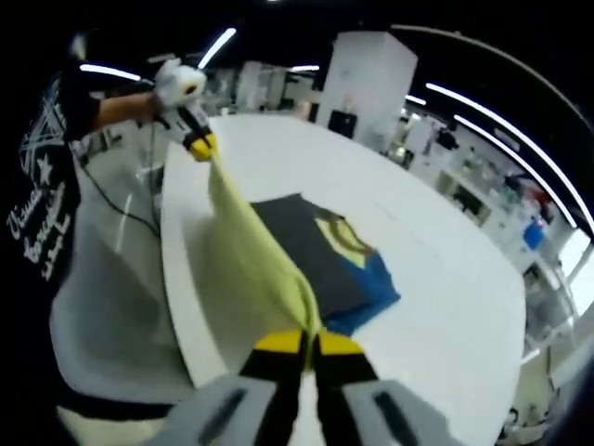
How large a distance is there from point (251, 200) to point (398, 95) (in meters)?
3.405

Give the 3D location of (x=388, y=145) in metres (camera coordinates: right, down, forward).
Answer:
(1.353, -1.576, 2.709)

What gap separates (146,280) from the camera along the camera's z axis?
0.221 meters

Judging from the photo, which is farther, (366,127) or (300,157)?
(366,127)

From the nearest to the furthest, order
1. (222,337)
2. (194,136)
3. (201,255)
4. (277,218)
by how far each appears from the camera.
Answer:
(222,337)
(194,136)
(201,255)
(277,218)

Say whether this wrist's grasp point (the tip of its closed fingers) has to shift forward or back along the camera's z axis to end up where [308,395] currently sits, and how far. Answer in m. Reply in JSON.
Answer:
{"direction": "forward", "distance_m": 0.055}

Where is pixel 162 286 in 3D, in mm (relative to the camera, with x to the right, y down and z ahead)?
(-227, 71, 245)

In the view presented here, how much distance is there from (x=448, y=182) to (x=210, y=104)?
219.35 inches

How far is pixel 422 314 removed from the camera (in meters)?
0.299

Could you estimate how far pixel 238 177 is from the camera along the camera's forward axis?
1.724 ft

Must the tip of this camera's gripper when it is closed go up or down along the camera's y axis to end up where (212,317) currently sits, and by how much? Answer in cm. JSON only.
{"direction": "down", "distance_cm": 4.8}

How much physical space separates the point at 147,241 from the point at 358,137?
9.827 feet

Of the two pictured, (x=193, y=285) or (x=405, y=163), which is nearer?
(x=193, y=285)

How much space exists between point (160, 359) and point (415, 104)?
655.4 centimetres

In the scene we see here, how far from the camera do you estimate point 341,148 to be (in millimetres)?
1012

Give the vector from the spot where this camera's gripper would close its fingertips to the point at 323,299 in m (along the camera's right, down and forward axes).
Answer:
(0.016, 0.031, 0.155)

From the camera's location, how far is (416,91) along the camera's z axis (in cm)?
371.0

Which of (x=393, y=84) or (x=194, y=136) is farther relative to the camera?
(x=393, y=84)

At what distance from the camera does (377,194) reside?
62.2 centimetres

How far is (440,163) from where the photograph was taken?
1831 millimetres

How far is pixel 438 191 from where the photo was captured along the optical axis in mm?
2111

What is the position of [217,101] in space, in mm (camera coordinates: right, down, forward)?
(-2424, -3868, 3959)

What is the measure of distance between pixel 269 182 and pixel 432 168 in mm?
2197

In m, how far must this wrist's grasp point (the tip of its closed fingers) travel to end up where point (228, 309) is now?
0.172

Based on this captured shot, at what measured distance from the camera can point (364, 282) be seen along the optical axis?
0.323 m

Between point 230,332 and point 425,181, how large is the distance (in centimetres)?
249.2

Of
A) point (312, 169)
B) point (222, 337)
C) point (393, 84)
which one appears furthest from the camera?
point (393, 84)
